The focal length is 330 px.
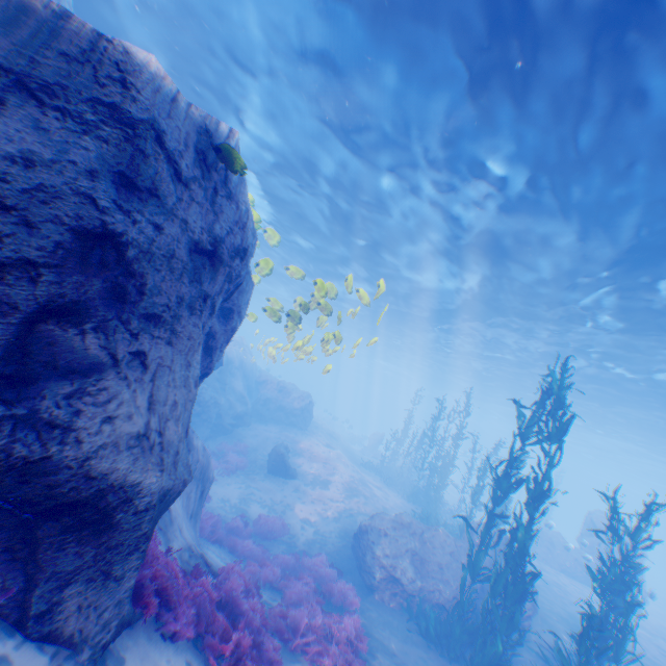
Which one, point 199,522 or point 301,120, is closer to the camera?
point 199,522

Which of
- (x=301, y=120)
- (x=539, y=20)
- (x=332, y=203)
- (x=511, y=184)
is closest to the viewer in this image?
(x=539, y=20)

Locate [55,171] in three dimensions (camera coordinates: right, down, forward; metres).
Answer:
(-2.67, -1.56, 3.21)

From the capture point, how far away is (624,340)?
1717 centimetres

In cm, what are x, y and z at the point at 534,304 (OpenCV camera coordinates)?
(1068, -152, 1766)

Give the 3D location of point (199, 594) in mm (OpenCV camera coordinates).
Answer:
(-2085, 4080, 5191)

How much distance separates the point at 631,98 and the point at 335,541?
664 inches

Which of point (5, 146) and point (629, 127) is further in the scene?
point (629, 127)

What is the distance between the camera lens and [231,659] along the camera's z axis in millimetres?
4996

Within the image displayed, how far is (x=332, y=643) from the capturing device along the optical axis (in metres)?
7.58

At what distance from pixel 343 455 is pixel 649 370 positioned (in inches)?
737

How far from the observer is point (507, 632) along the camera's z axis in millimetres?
8391

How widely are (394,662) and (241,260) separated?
10369mm

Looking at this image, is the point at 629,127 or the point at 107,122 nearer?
the point at 107,122

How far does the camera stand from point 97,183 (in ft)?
11.8

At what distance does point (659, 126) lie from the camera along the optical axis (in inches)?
310

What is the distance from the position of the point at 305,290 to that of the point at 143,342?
99.9ft

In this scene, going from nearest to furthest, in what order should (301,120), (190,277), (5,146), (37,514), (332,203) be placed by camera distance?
(5,146) < (37,514) < (190,277) < (301,120) < (332,203)

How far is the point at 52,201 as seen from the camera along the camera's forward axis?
127 inches

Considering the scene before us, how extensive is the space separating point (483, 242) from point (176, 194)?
1369 centimetres

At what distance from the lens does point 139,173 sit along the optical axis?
3.99m

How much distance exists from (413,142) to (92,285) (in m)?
11.1

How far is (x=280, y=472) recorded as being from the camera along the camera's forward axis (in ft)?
59.3
